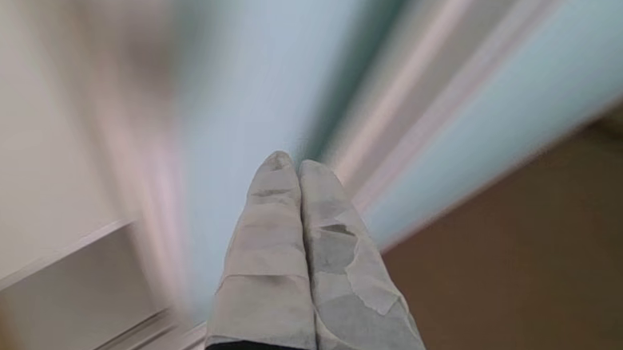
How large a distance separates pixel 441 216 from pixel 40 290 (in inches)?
29.76

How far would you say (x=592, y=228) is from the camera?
114.3 centimetres

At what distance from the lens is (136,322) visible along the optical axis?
0.755m

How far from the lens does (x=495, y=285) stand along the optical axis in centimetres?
103.0

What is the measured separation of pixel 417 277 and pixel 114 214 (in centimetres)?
74.7

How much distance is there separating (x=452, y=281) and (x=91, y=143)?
0.811 meters

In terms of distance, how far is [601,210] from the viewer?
1.167 meters

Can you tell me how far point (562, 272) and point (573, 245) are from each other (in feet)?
0.229

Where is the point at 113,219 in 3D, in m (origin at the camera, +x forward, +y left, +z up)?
(0.343, 0.139, -0.031)

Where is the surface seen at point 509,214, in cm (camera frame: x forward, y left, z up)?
(110.9, -40.2, -8.4)

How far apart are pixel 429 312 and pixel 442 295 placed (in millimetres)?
48

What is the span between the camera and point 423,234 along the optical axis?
40.85 inches

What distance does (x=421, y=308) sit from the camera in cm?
96.1

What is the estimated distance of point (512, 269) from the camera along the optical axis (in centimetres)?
105.5

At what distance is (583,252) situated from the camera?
3.649 ft

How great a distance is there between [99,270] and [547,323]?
831 mm

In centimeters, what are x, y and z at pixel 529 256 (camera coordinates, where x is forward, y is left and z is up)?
(107.6, -43.0, -16.4)

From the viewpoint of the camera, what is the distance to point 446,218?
106.9 cm
